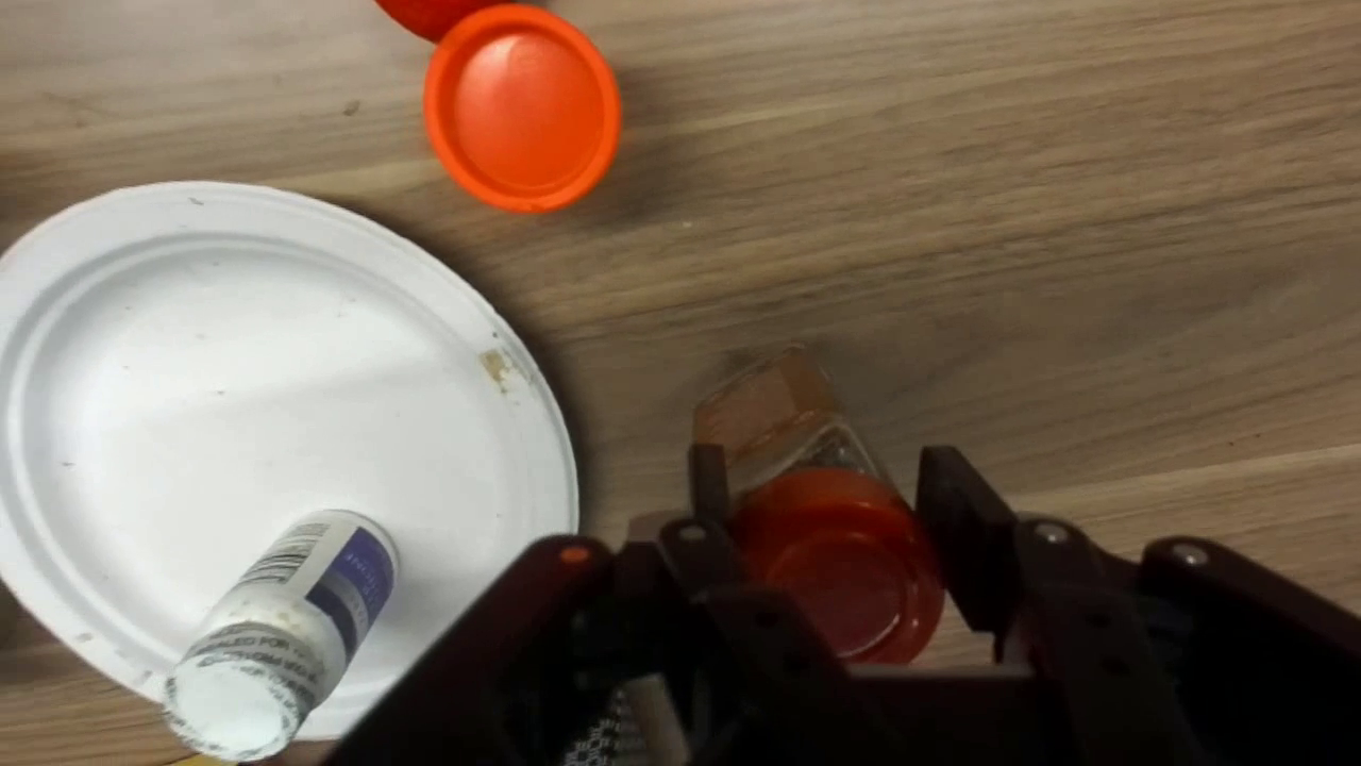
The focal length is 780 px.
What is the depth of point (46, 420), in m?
0.278
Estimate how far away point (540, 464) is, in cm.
27.4
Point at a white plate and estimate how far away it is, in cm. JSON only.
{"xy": [262, 373], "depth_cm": 28.0}
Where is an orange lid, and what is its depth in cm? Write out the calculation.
Position in the image: (522, 92)
Endpoints: (424, 108), (620, 108)
Size in the image = 620 - 424 = 196 px
True size: about 5.0 cm
Distance = focal length * true size / size in the image = 780 * 5.0 / 196 = 19.9 cm
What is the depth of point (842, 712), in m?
0.079
